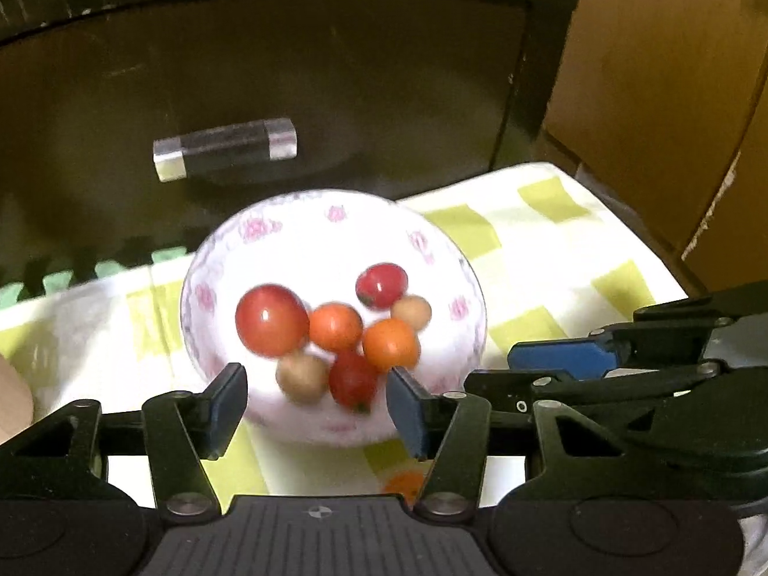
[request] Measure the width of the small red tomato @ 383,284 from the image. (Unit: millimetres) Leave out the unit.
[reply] 33
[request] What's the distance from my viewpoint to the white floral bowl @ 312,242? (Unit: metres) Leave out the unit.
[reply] 0.314
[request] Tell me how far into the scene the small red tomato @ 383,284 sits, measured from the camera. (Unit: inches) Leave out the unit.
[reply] 10.6
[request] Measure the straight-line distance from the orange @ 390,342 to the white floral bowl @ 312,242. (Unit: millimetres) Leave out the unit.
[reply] 107
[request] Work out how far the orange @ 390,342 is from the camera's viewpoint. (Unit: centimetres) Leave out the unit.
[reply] 23.9
